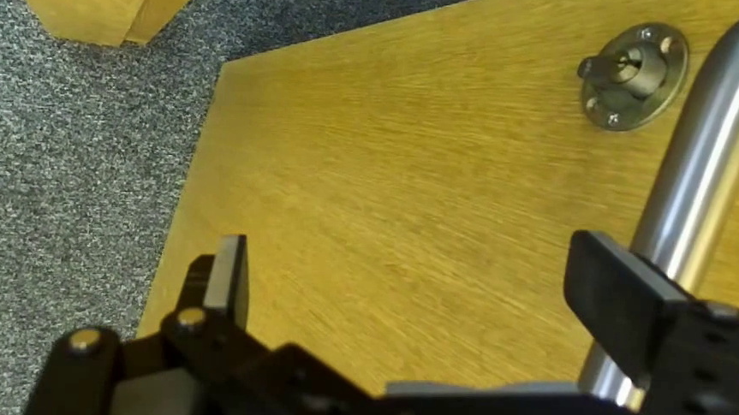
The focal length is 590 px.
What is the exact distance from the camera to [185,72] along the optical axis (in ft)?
3.439

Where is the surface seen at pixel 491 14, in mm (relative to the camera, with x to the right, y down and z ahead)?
(74, -120, 370)

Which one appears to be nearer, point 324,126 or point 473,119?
point 473,119

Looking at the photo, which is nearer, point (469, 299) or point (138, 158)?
point (469, 299)

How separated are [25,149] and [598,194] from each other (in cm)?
98.2

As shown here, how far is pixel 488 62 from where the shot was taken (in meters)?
0.358

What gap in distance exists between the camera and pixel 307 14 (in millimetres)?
1133

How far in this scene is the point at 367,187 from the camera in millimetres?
445

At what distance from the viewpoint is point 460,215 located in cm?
34.2

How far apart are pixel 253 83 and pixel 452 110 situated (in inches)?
20.29

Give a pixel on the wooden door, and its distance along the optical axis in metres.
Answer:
(401,156), 0.416 metres

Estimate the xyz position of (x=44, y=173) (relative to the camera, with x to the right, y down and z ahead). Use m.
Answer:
(-0.576, -0.060, 0.972)

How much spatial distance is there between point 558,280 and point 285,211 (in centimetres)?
34.8

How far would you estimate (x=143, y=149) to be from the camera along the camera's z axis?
1040mm

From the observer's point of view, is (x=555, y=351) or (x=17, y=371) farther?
(x=17, y=371)

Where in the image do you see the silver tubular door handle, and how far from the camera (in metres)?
(701, 148), 0.168 metres

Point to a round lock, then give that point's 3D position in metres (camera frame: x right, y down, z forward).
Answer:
(633, 76), at (0.105, -0.053, 0.250)

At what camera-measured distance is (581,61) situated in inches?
11.65

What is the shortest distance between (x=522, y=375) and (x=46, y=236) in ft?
3.167

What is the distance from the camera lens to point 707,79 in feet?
0.561
